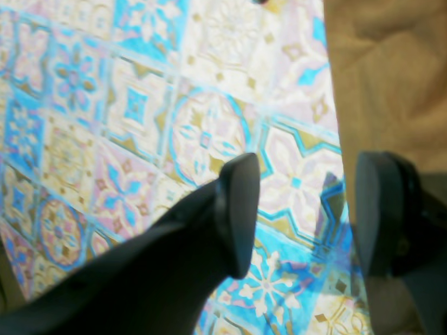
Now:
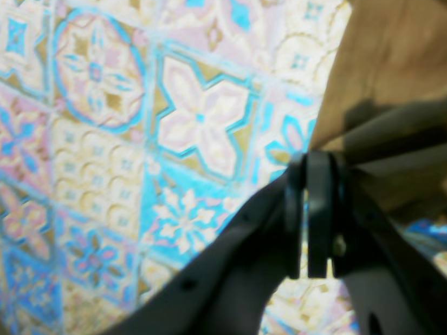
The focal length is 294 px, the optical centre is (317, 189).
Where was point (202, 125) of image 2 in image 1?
[297, 189]
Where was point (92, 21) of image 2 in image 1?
[210, 98]
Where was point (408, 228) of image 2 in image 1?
out of view
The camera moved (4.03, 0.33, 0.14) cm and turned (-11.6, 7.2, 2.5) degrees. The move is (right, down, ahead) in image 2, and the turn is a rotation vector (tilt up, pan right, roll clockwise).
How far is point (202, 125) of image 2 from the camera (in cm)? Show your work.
Match in image 1: (297, 189)
Lens distortion: small
With the camera's turn undone = (297, 189) rotated by (11.6, -7.2, -2.5) degrees = (257, 130)
Shift in x = 257 - 202 = 55 px
Pixels from centre = 257 - 317 = -60 px
Depth = (focal length · move right - pixels from centre · move ahead) / shift = (294 · 4.03 - (-60) · 0.14) / 55 = (1184.82 - (-8.4)) / 55 = 1193.22 / 55 = 21.7 cm
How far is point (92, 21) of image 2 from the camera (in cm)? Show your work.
Match in image 1: (210, 98)
Lens distortion: small
With the camera's turn undone = (210, 98) rotated by (11.6, -7.2, -2.5) degrees = (147, 26)
Shift in x = 147 - 92 = 55 px
Pixels from centre = 147 - 317 = -170 px
Depth = (focal length · move right - pixels from centre · move ahead) / shift = (294 · 4.03 - (-170) · 0.14) / 55 = (1184.82 - (-23.8)) / 55 = 1208.62 / 55 = 22.0 cm
